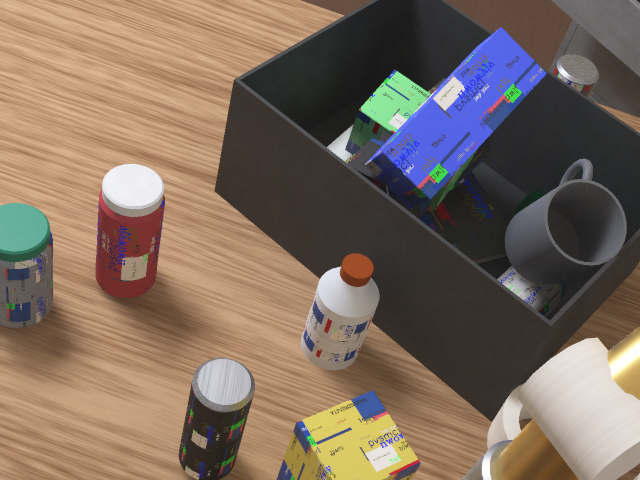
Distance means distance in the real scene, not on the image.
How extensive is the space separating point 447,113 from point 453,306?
19.1 centimetres

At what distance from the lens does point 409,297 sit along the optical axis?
1052mm

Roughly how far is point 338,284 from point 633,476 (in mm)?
362

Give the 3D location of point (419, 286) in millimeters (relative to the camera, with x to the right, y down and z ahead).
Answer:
(98, 46, 1033)

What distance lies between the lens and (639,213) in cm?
118.4

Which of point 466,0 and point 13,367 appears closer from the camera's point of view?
point 13,367

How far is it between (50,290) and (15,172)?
0.646 ft

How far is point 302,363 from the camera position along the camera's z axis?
1.066m

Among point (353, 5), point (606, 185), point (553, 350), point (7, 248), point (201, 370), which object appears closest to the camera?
point (201, 370)

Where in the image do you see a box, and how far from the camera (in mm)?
(456,119), 1042 mm

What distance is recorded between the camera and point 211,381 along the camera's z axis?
2.873ft

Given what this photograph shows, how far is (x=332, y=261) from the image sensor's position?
1109mm

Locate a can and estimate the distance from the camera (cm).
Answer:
(215, 418), 87.3 cm

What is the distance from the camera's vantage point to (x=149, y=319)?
1.065 metres

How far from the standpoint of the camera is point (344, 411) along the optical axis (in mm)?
814

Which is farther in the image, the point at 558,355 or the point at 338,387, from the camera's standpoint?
the point at 338,387

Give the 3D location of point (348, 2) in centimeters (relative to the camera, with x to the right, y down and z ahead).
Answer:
(6.8, -56.5, 249.8)

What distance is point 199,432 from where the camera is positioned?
0.898 metres

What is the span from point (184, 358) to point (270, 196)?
201mm
